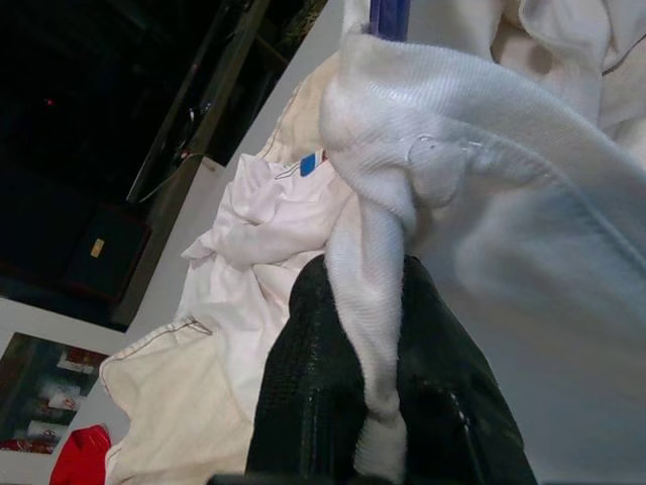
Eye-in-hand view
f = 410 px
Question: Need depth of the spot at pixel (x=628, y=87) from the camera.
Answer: About 0.186 meters.

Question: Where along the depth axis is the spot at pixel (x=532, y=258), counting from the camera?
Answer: 0.080 meters, roughly.

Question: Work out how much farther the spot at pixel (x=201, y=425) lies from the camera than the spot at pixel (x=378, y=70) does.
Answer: The spot at pixel (x=201, y=425) is 0.224 meters farther back.

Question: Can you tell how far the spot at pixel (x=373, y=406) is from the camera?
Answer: The spot at pixel (x=373, y=406) sits about 0.060 meters away.

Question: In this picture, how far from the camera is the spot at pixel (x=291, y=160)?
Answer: The depth is 0.417 meters.

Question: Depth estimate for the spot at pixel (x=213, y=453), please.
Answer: I'd say 0.266 meters.

